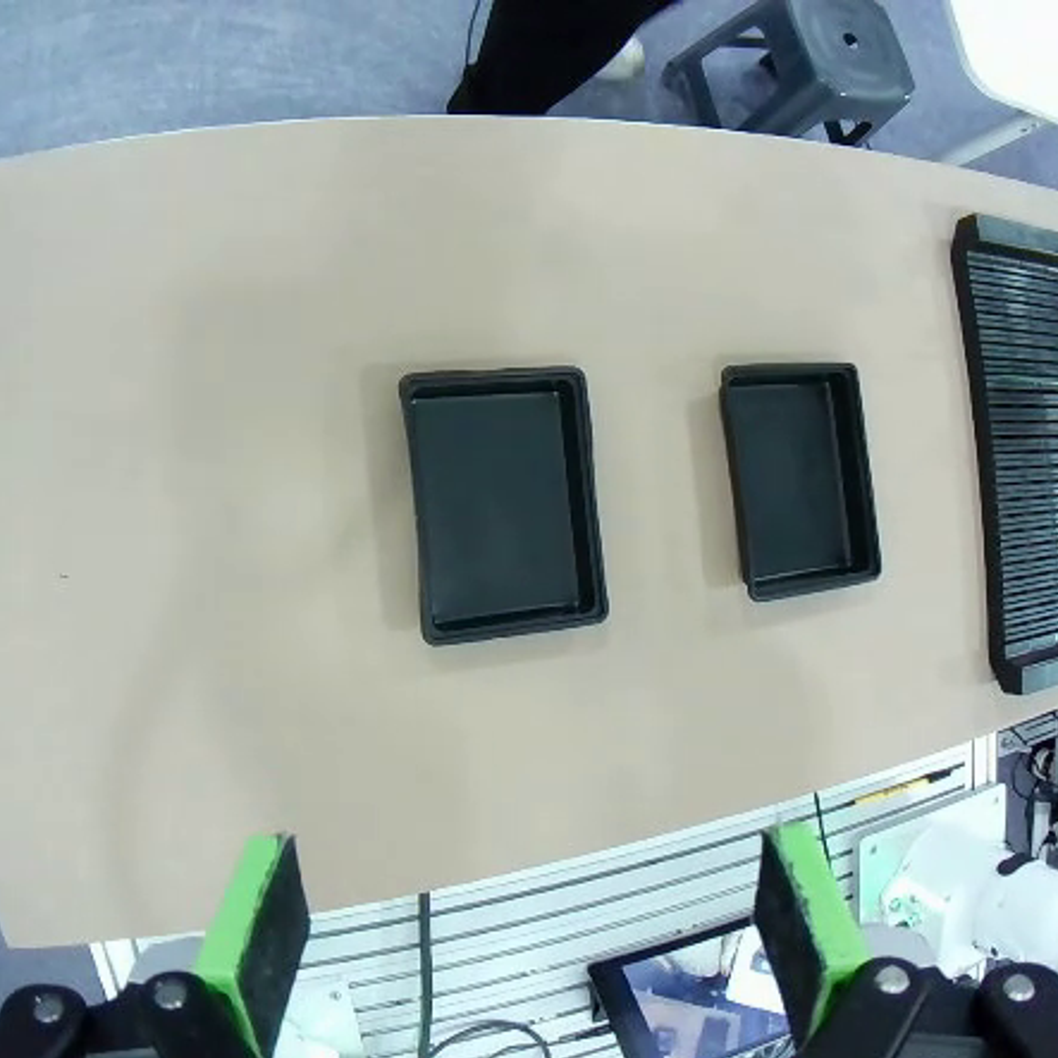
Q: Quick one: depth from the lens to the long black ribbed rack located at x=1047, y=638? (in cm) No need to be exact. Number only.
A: 79
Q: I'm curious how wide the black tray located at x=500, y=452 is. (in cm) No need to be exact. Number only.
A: 13
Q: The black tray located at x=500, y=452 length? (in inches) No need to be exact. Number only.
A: 7
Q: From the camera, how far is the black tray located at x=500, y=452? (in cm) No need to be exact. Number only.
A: 63
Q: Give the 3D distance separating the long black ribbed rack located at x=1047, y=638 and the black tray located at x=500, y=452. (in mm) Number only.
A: 603
